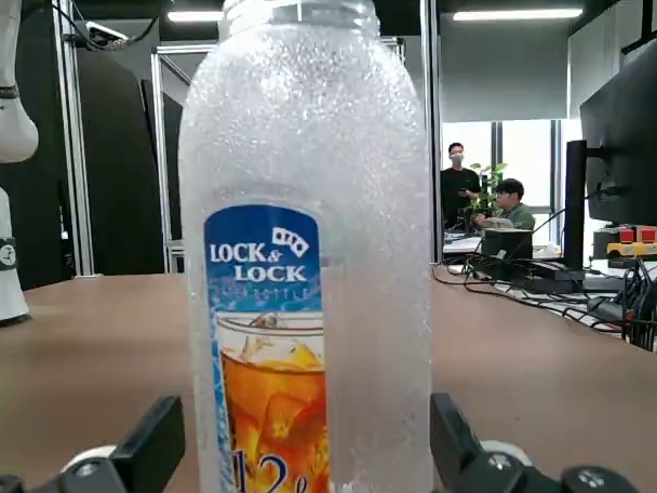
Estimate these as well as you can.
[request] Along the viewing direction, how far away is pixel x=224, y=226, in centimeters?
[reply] ~12.1 centimeters.
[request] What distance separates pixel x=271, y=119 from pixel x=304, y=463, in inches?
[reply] ~3.9 inches.
